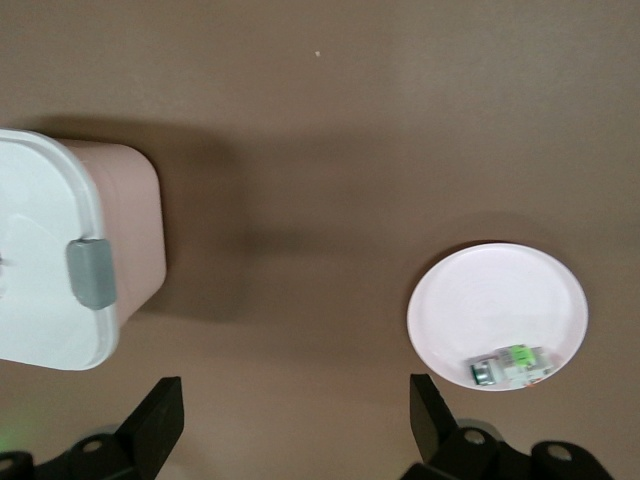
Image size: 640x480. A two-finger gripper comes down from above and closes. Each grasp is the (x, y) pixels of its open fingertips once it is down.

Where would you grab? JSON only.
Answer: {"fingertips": [[504, 392], [509, 336]]}

